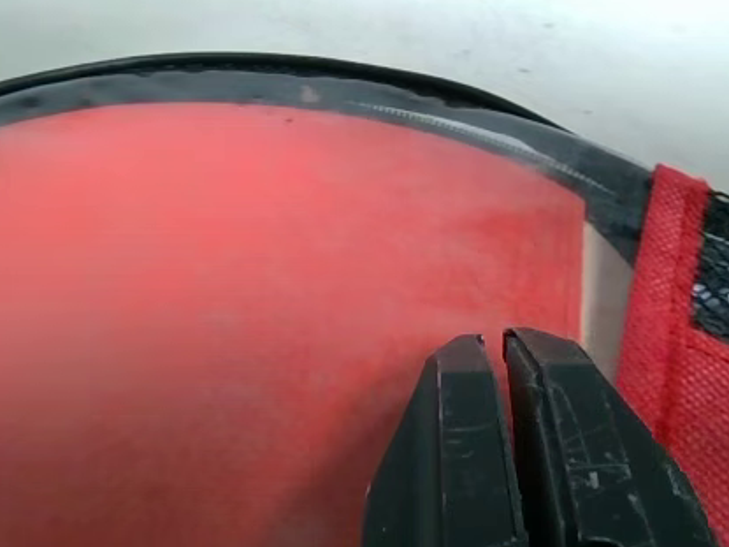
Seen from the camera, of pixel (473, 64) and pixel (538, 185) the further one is pixel (473, 64).
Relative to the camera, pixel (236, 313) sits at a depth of 11.4 cm.
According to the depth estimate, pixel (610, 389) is 7.6 cm from the camera.
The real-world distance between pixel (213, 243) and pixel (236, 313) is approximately 1.7 cm.
